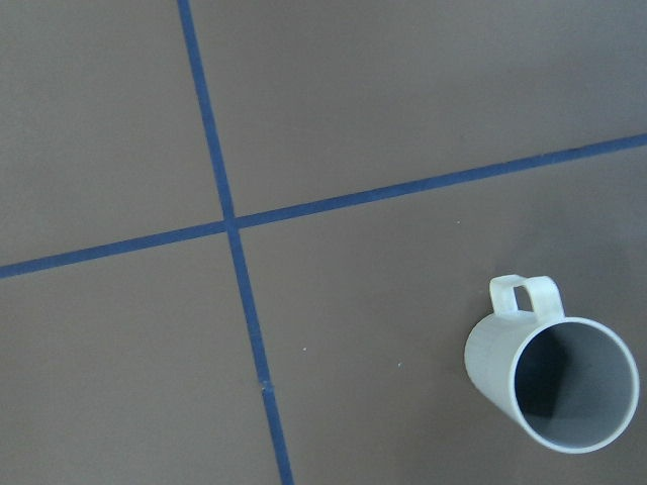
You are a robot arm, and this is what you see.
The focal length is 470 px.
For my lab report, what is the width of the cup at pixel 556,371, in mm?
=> 79 mm.
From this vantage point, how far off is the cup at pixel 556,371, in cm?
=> 37.0 cm.
